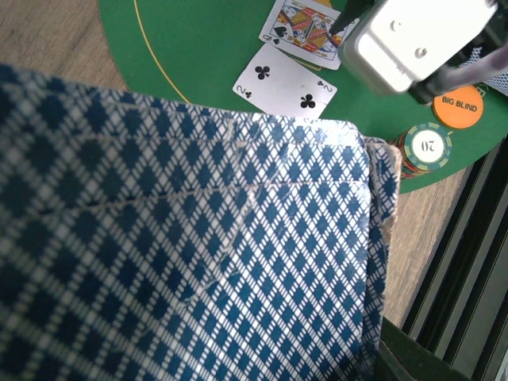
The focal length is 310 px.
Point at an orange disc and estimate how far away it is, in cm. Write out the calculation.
Location: (459, 109)
Edge pixels: (437, 118), (482, 100)
Span in the image = √((482 − 437)² + (118 − 100)²) = 48 px
Actual span ≈ 4.9 cm
Depth = focal length × actual span ÷ span in the image = 310 × 4.9 ÷ 48 = 31.6 cm
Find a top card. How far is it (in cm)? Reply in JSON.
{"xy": [297, 25], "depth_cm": 30.8}
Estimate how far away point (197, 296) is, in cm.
4.6
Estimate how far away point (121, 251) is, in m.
0.040
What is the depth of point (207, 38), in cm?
30.7
